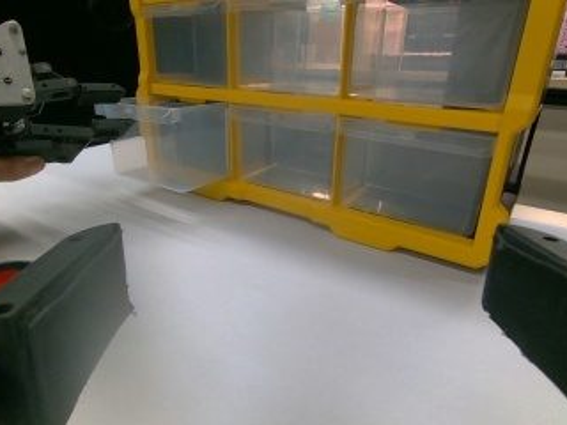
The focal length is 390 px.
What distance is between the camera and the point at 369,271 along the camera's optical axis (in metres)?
0.300

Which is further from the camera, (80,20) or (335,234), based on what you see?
(80,20)

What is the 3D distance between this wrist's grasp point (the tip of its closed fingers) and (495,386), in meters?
0.162

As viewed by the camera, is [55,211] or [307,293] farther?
[55,211]

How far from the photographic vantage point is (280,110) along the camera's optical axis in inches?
13.90

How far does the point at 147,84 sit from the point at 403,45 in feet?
0.948

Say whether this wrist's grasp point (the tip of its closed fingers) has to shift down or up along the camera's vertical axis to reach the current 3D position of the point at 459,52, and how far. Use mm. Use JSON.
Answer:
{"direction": "up", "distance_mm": 116}

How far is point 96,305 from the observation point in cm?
7.5

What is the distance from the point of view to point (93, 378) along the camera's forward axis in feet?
0.656

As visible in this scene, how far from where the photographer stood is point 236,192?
0.408m

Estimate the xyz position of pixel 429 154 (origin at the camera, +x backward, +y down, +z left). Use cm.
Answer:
(-30.1, -4.4, -11.2)

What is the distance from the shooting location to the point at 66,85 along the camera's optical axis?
0.321 m

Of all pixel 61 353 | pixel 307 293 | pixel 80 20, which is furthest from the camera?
pixel 80 20

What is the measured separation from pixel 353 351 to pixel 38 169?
10.95 inches

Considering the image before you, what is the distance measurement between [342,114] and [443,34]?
90mm

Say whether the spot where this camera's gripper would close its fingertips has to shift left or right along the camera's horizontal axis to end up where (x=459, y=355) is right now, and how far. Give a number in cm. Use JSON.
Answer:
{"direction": "right", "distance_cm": 9.6}

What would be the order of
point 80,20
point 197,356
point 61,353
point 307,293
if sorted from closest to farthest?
point 61,353 < point 197,356 < point 307,293 < point 80,20

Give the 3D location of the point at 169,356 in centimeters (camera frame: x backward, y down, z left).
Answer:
(-21.7, 8.3, 6.5)

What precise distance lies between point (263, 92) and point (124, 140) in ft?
0.478

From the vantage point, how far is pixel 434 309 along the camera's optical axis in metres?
0.260

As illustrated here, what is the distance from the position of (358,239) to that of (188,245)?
0.149 metres

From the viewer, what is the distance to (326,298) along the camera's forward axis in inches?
10.56

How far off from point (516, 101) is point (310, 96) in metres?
0.153

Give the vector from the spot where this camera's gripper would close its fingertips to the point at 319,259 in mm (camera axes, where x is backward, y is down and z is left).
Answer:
(-203, 32, -25)

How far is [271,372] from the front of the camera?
208mm

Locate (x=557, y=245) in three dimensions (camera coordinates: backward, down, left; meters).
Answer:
(-0.082, 0.007, -0.057)

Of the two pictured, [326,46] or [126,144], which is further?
[126,144]
